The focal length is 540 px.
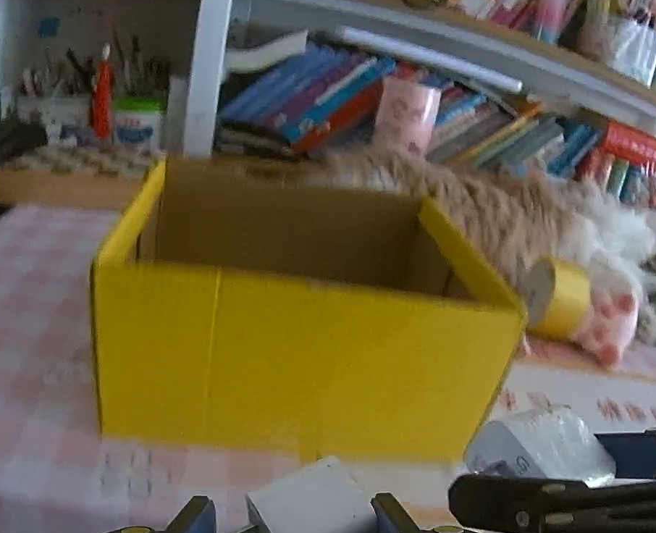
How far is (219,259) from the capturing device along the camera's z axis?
46.9 cm

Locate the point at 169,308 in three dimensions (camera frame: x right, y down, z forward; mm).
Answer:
(-78, 19, 257)

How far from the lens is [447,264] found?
40.2 cm

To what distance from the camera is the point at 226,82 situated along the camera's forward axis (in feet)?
2.635

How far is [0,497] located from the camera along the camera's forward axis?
0.765ft

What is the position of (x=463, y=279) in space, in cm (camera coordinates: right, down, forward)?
(9.4, 0.7, 37.2)

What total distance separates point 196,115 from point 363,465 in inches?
22.39

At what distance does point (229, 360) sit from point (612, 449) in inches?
7.46

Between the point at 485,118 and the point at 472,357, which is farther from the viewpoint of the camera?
the point at 485,118

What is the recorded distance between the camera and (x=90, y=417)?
30.1cm

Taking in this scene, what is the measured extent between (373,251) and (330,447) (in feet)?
0.699

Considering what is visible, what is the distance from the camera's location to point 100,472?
265 millimetres

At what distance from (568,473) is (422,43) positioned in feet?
2.740

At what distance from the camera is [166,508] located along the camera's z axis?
0.253 m

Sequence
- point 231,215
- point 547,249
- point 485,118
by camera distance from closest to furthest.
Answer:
point 231,215 < point 547,249 < point 485,118

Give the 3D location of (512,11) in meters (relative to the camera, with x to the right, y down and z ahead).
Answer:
(0.291, -0.417, 0.760)

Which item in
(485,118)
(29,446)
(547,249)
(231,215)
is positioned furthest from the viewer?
(485,118)

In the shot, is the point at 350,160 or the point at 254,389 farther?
the point at 350,160

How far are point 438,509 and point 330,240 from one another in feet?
0.827

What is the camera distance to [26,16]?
830 mm

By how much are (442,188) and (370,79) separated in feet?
0.875

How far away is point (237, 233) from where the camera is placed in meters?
0.461

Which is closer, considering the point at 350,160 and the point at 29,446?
the point at 29,446
